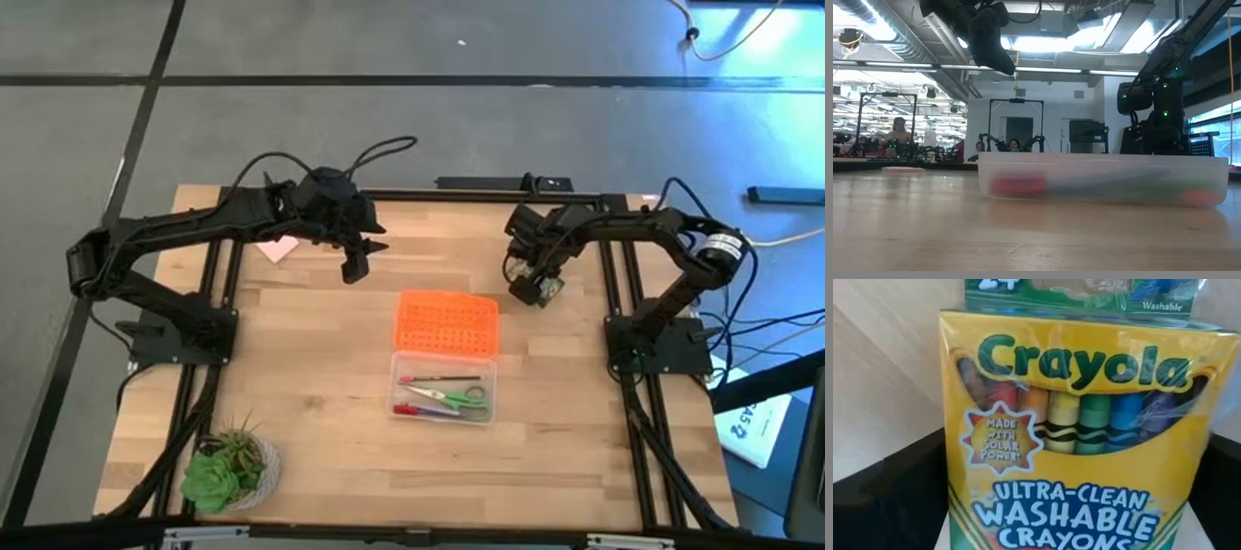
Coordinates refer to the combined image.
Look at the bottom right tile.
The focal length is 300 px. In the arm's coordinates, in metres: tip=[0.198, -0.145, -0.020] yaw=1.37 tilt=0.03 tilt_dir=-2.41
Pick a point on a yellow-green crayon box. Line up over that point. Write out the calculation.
Yellow-green crayon box: pixel (1088, 435)
Going straight down, the gripper lands at: (1065, 442)
Offset right in the image: about 0.003 m
Offset up in the image: about 0.021 m
Image right, in the arm's axes = (cos(yaw), sin(yaw)) = (cos(1.37), sin(1.37)) = (0.199, 0.980)
Image up, in the arm's axes = (-sin(yaw), cos(yaw)) = (-0.980, 0.199)
Move = offset right * image right + offset up * image up = 0.003 * (0.199, 0.980) + 0.021 * (-0.980, 0.199) = (-0.020, 0.007) m
New position = tip + move = (0.198, -0.145) + (-0.020, 0.007) = (0.178, -0.138) m
Distance to move = sqrt((-0.020)^2 + 0.007^2) = 0.021 m
Already lined up (within 0.02 m)? 0.021 >= 0.02, so no
